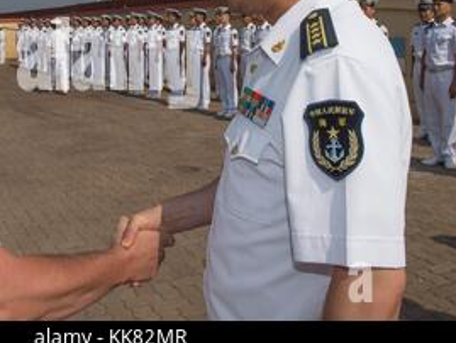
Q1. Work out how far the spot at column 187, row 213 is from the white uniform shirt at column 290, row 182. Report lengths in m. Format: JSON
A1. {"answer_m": 0.80}

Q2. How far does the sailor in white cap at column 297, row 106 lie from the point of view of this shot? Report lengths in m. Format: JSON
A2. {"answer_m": 2.12}

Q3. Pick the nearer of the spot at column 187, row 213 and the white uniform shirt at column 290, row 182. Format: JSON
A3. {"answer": "white uniform shirt at column 290, row 182"}

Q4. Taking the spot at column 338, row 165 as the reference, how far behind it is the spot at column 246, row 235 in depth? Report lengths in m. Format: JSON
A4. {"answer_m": 0.32}

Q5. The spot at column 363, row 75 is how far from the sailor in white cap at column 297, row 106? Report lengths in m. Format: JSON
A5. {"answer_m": 0.16}

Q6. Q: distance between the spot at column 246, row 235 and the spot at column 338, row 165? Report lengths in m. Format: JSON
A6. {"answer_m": 0.40}

